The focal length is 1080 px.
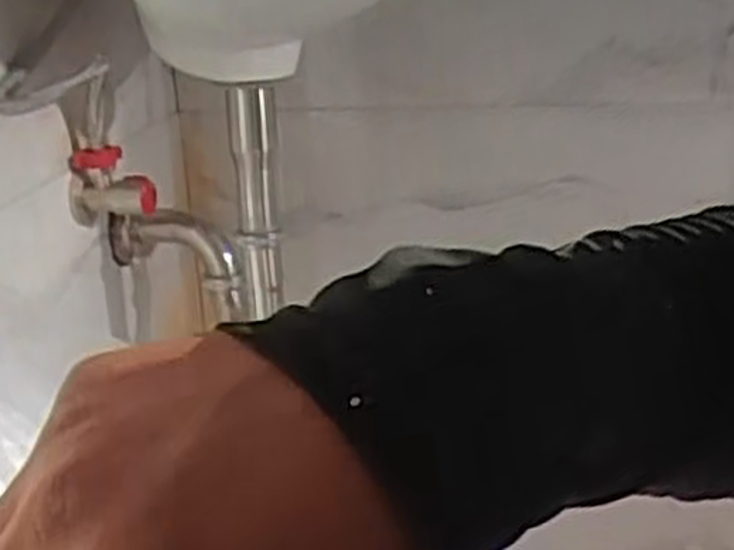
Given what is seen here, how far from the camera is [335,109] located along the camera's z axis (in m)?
1.05

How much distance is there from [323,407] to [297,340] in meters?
0.02

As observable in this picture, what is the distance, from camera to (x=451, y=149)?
999mm

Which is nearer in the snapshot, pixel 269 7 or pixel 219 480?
pixel 219 480

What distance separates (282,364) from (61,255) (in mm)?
678

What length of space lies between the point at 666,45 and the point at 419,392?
0.77 meters

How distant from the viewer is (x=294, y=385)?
0.22m

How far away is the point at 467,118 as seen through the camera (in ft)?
3.23

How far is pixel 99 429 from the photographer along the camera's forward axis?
0.22 meters

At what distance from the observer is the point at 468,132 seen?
3.255 ft

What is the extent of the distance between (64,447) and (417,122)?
2.622 feet

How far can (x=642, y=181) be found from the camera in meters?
1.02

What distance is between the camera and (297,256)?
1084 mm

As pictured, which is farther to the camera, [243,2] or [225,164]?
[225,164]

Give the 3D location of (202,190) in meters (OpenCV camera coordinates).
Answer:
(-0.172, -0.089, 1.135)

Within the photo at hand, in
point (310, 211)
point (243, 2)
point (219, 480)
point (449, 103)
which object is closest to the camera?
point (219, 480)

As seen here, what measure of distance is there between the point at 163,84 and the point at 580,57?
1.272ft

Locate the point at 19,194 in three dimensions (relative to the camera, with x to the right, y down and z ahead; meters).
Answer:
(-0.259, -0.060, 0.808)

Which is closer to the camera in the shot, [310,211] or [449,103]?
[449,103]

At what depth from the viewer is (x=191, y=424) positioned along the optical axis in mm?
213

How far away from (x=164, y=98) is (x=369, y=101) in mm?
198

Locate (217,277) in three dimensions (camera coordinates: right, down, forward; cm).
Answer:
(-13.3, 0.2, 95.8)

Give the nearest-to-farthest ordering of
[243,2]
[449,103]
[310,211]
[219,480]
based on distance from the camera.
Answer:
[219,480]
[243,2]
[449,103]
[310,211]
